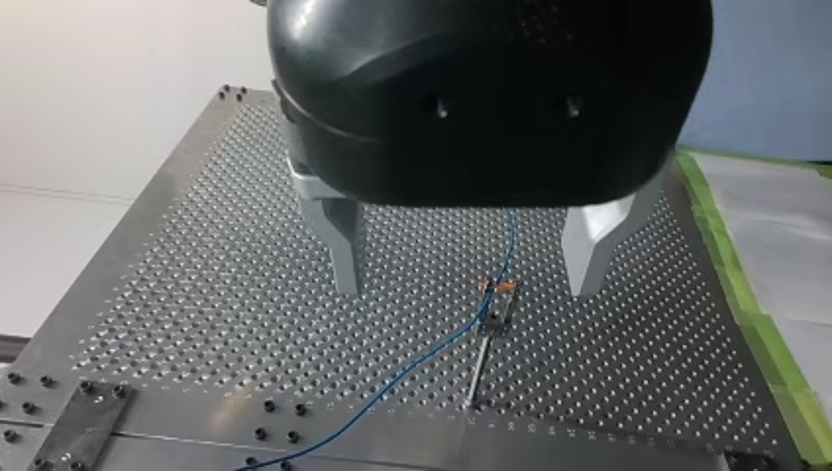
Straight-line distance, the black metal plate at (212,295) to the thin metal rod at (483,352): 32.5 centimetres.
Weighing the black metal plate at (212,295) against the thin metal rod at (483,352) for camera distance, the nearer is the thin metal rod.
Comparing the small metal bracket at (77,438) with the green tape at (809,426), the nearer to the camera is the small metal bracket.
